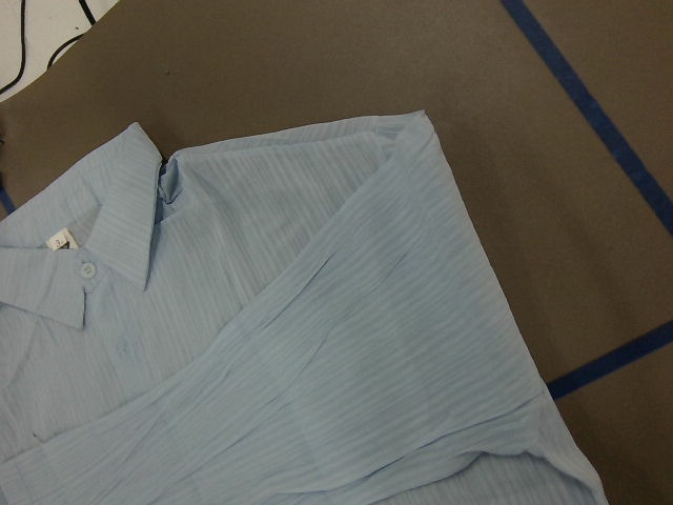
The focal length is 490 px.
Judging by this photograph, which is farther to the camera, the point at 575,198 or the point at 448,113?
the point at 448,113

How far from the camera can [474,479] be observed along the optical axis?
0.284m

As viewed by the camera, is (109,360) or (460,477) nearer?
(460,477)

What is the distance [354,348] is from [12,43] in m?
0.556

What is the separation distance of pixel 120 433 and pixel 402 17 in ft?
1.172

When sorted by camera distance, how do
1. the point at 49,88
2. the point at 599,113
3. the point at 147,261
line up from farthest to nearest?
the point at 49,88 > the point at 147,261 > the point at 599,113

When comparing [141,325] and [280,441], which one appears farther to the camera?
[141,325]

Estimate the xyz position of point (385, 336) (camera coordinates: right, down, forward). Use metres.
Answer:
(0.030, 0.053, 0.304)

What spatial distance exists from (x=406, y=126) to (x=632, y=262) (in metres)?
0.148

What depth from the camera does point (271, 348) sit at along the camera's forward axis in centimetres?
32.9

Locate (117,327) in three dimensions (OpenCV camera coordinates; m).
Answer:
(-0.168, 0.059, 0.371)

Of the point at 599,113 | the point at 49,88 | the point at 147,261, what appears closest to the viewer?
the point at 599,113

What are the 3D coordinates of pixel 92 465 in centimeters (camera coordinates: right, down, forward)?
(-18.9, 16.5, 37.3)

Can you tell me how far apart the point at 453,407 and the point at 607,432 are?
82mm

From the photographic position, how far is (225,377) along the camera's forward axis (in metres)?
0.340

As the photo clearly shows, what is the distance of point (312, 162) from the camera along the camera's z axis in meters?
0.327

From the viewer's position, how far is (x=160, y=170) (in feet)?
1.181

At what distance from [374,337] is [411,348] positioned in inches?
0.95

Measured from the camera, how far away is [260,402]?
33.1 cm

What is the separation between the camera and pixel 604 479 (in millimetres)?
264

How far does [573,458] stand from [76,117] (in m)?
0.426

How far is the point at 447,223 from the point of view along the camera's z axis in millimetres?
290

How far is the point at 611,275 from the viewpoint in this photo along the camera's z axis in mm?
267
